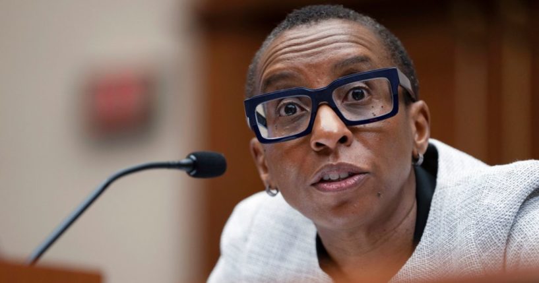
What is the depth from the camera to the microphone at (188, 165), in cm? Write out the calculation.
Edge pixels: (29, 258), (227, 163)
Actual size across the view ≈ 20.6 cm
Size in the image = √((227 - 29)² + (258 - 163)²) = 220 px
Focal length ≈ 3130 px
Depth = focal length · actual size / size in the image = 3130 · 20.6 / 220 = 293.1 cm
